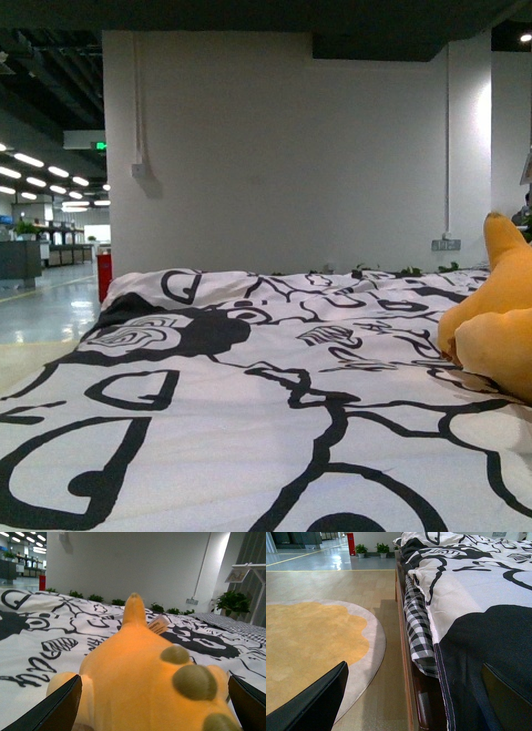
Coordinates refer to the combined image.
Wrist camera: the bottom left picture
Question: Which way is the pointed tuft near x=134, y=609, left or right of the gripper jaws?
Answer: left

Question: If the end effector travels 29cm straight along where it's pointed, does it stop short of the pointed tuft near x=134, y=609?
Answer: No.

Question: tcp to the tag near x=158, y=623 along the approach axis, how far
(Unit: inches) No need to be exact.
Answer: 6

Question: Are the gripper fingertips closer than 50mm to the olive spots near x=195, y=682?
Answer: Yes.

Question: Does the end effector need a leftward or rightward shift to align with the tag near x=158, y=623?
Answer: right

